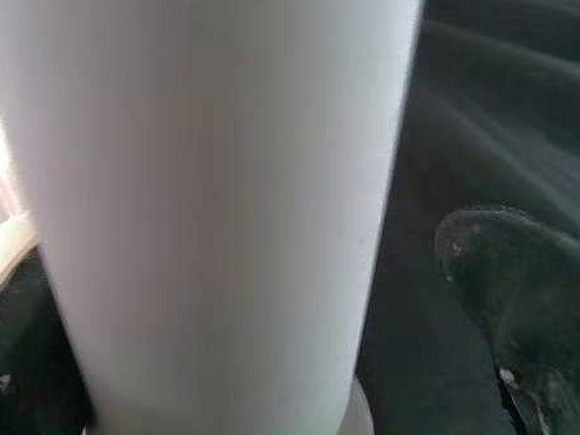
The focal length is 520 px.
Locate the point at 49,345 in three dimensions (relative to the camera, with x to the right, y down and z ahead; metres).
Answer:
(-0.029, 0.015, 0.061)

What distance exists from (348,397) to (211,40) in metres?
0.057

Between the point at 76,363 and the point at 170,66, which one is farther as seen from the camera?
the point at 76,363

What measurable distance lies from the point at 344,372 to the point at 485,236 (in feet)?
0.103

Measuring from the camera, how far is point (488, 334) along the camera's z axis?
0.082m

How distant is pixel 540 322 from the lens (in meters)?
0.070

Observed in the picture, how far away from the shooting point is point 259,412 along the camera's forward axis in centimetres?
6.2

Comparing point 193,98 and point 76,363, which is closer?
point 193,98

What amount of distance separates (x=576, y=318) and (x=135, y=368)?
0.053 m

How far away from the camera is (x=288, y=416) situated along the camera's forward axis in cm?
6.4

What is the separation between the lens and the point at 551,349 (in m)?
0.068

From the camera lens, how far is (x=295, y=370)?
61mm

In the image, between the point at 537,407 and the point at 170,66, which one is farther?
the point at 537,407

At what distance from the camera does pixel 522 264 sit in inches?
2.98

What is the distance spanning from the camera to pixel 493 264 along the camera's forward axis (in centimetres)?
8.1

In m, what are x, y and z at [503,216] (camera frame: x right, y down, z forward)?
(0.033, 0.000, 0.083)

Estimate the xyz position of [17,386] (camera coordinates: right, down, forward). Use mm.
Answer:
(-31, 19, 58)

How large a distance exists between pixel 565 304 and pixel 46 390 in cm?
6.4

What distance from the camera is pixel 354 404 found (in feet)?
0.266

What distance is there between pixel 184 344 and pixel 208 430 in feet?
0.046
